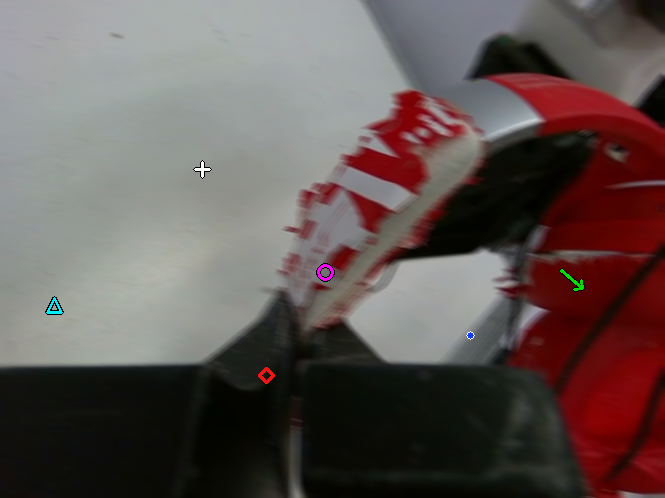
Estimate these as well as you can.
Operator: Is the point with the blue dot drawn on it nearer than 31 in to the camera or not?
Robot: yep
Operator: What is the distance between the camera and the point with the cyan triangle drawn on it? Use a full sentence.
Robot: In this image, the depth of the point with the cyan triangle drawn on it is roughly 12.0 in.
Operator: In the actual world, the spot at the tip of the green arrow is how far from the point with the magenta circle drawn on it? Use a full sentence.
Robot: The distance from the spot at the tip of the green arrow to the point with the magenta circle drawn on it is 4.4 in.
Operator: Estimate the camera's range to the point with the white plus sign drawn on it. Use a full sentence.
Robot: Along the camera's viewing axis, the point with the white plus sign drawn on it is 15.8 in out.
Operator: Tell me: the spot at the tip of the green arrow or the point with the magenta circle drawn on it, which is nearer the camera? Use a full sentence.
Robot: Of the spot at the tip of the green arrow and the point with the magenta circle drawn on it, the one in front from the camera's view is the point with the magenta circle drawn on it.
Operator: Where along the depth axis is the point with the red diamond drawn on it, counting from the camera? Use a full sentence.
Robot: Measured from the camera, the point with the red diamond drawn on it is 2.9 in away.
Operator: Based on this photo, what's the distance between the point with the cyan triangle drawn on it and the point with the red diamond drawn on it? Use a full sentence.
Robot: As the crow flies, the point with the cyan triangle drawn on it to the point with the red diamond drawn on it is 11.9 in.
